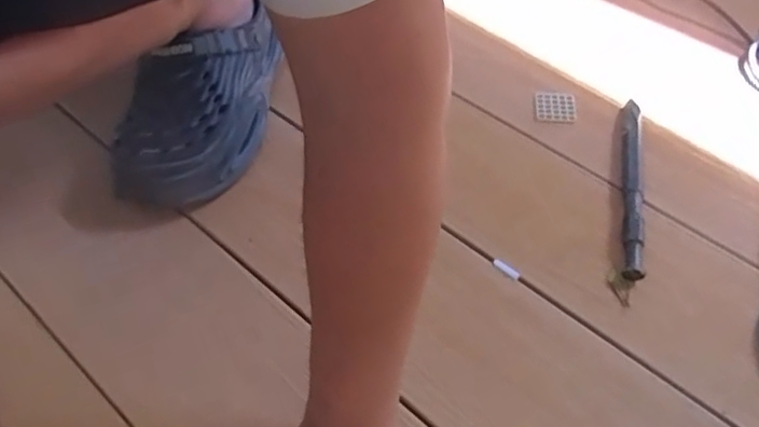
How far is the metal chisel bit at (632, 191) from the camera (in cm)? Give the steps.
Edges: (632, 100), (633, 281)
Actual size ≈ 17.5 cm
Size in pixels = √((633 − 632)² + (281 − 100)²) = 181 px
Focal length ≈ 650 px
Depth = focal length × actual size / size in pixels = 650 × 17.5 / 181 = 62.8 cm
